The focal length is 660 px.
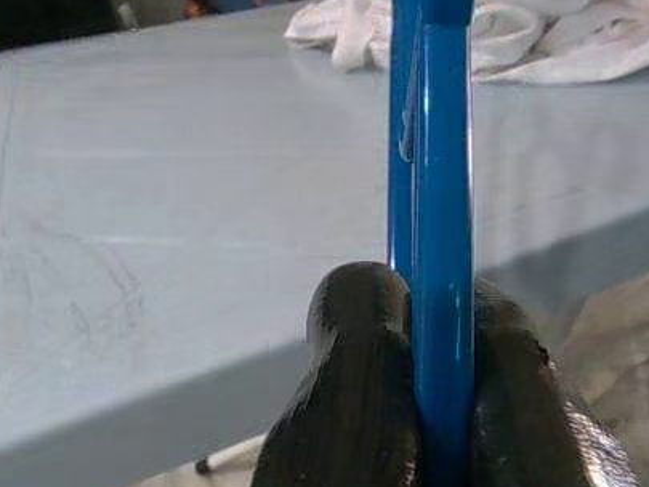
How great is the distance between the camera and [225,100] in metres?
0.510

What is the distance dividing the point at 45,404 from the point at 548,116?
31.3 centimetres

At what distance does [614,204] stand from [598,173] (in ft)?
0.110

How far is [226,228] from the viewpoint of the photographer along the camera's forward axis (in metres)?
0.313

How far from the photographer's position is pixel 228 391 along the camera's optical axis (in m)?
0.221

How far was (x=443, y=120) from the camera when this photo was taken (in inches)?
3.00

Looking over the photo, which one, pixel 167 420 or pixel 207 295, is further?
pixel 207 295

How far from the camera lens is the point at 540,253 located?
0.254 m

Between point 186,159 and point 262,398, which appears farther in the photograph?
point 186,159

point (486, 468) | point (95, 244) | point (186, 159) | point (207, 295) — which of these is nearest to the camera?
point (486, 468)

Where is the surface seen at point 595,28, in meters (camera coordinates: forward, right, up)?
(0.457, 0.196, 0.156)

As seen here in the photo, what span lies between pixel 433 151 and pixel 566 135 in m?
0.311

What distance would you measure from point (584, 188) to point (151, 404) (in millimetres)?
212

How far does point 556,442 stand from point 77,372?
201 millimetres

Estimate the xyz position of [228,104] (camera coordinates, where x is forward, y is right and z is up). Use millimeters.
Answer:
(499, -72, 104)

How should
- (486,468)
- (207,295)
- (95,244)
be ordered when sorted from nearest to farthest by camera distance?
(486,468)
(207,295)
(95,244)

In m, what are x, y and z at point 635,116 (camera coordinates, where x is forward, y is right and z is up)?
(0.369, 0.183, 0.075)

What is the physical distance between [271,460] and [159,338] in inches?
7.26

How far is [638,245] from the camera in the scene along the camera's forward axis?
27.2cm

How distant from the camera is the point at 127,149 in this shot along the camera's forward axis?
437 mm

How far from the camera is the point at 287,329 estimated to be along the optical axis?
233 mm

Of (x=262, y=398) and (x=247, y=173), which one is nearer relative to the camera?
(x=262, y=398)

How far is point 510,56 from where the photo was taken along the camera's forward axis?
0.458m
